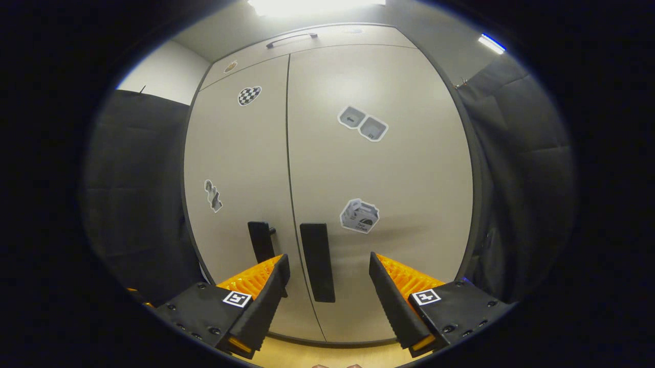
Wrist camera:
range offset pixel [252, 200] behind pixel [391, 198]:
3.2 centimetres
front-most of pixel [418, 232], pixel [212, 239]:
Pixel [418, 232]
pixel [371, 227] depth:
18.8 centimetres
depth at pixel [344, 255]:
19.5 centimetres
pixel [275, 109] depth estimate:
20.3 centimetres
